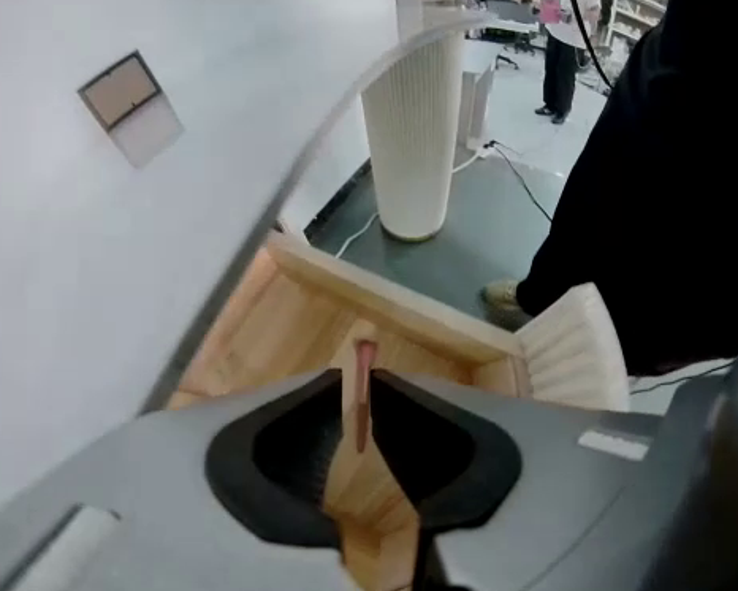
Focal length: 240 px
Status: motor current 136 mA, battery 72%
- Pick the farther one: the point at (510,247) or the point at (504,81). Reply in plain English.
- The point at (504,81) is more distant.
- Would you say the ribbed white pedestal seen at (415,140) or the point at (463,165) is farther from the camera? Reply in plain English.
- The point at (463,165) sits farther back.
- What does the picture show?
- A close view of a gripper and a wooden brush with pale bristles beside a white surface, with a ribbed white column and people in dark trousers on the floor beyond.
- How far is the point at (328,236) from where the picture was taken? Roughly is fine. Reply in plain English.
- About 97 centimeters from the camera.
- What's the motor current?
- 136 mA
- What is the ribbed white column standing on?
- the grey-green floor
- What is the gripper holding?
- a wooden-handled brush
